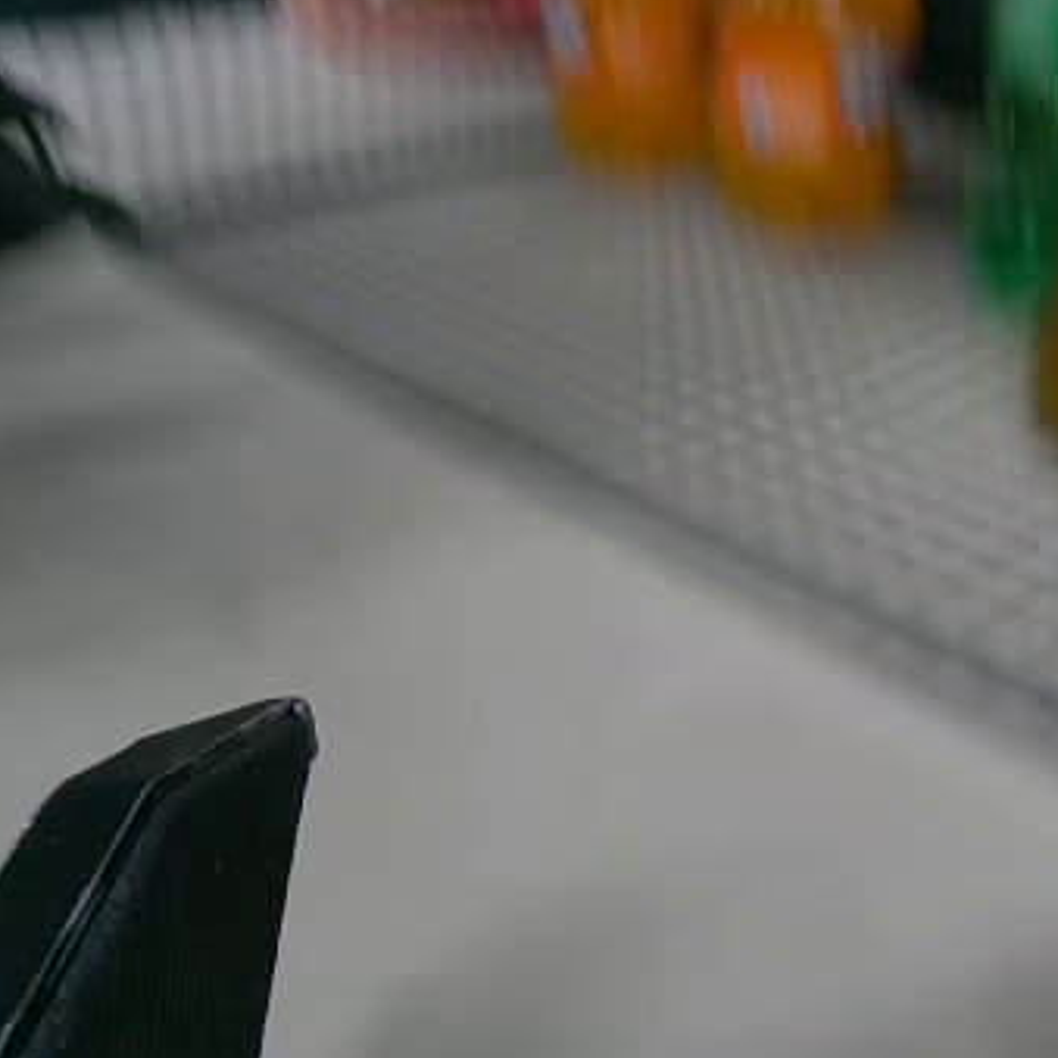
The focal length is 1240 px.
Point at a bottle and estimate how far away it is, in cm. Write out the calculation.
Location: (816, 23)
Endpoints: (719, 51), (906, 51)
Size in the image = 906 - 719 = 187 px
Physical size: about 5.6 cm
Depth = focal length * physical size / size in the image = 1240 * 5.6 / 187 = 37.1 cm
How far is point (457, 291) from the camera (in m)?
0.36
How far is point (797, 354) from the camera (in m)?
0.33
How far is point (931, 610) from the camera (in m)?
0.23
